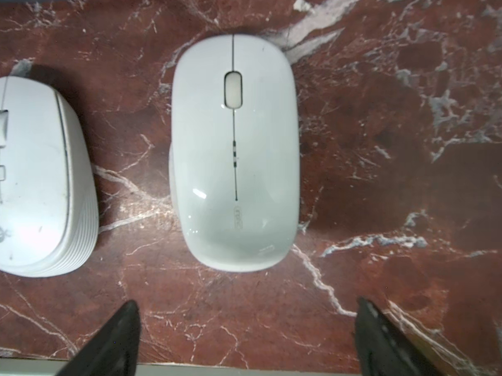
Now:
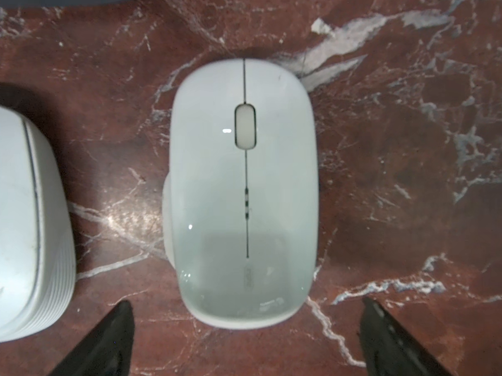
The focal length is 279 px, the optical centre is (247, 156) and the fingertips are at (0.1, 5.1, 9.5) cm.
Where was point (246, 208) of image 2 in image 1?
[234, 158]
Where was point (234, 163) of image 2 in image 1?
[224, 121]
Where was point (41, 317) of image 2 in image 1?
[70, 257]
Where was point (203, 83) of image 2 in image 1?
[198, 56]
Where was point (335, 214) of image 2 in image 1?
[321, 173]
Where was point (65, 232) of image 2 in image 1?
[89, 188]
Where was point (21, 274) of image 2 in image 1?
[55, 217]
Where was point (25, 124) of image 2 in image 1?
[56, 95]
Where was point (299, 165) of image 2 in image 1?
[280, 123]
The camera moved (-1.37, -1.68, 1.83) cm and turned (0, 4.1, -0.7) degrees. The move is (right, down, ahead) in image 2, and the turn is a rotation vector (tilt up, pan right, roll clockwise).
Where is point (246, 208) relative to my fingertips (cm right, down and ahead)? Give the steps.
Match in image 1: (234, 158)
Lens distortion: small
With the camera's turn undone = (234, 158) rotated by (0, -4.1, 0.7) degrees = (214, 158)
Parallax in y = 158 − 208 = -50 px
Pixels from centre = 158 − 156 = 2 px
Depth = (focal length × move down − pixels from centre × move ahead) ÷ parallax = (279 × (-1.68) − 2 × 1.83) ÷ (-50) = (-468.72 − 3.66) ÷ (-50) = -472.38 ÷ (-50) = 9.4 cm
Right of the camera ≈ 0.0 cm
Down from the camera ≈ 1.6 cm
From the fingertips = (right, down, depth) − fingertips = (0.0, 1.6, 9.4) − (0.1, 5.1, 9.5) = (-0.1, -3.5, -0.1) cm
Would the fingertips close on that exact spot? no
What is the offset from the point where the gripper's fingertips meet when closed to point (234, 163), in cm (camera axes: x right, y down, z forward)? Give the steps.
Match in image 1: (224, 121)
Lens distortion: small
With the camera's turn undone = (224, 121) rotated by (0, -4.1, 0.7) degrees = (204, 120)
Parallax in y = 120 − 163 = -43 px
Pixels from centre = 120 − 156 = -36 px
Depth = (focal length × move down − pixels from centre × move ahead) ÷ parallax = (279 × (-1.68) − (-36) × 1.83) ÷ (-43) = (-468.72 − (-65.88)) ÷ (-43) = -402.84 ÷ (-43) = 9.4 cm
Right of the camera = (x − centre x) × depth ÷ focal length = (234 − 247) × 9.4 ÷ 279 = -0.4 cm
Down from the camera = (y − centre y) × depth ÷ focal length = (163 − 156) × 9.4 ÷ 279 = 0.2 cm
From the fingertips = (right, down, depth) − fingertips = (-0.4, 0.2, 9.4) − (0.1, 5.1, 9.5) = (-0.5, -4.9, -0.1) cm
Would the fingertips close on that exact spot? no
